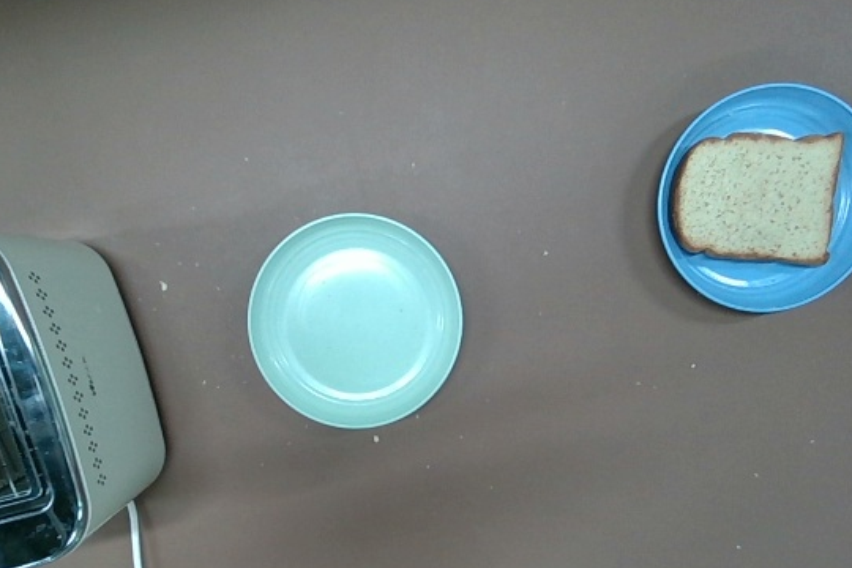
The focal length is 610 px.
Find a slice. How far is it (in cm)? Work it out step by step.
Position in the image: (751, 193)
Opposite edges: (675, 185), (832, 200)
Size in the image = √((832 - 675)² + (200 - 185)²) = 158 px
Real size ≈ 13.7 cm
Depth = focal length × real size / size in the image = 610 × 13.7 / 158 = 52.9 cm
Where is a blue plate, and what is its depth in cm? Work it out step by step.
Position in the image: (794, 111)
Opposite edges: (763, 85), (763, 311)
Size in the image = 311 - 85 = 226 px
Real size ≈ 19.7 cm
Depth = focal length × real size / size in the image = 610 × 19.7 / 226 = 53.2 cm
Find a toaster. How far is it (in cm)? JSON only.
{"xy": [11, 324], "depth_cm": 41.5}
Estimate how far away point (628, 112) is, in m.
0.554
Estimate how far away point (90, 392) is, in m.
0.474
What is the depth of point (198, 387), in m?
0.603
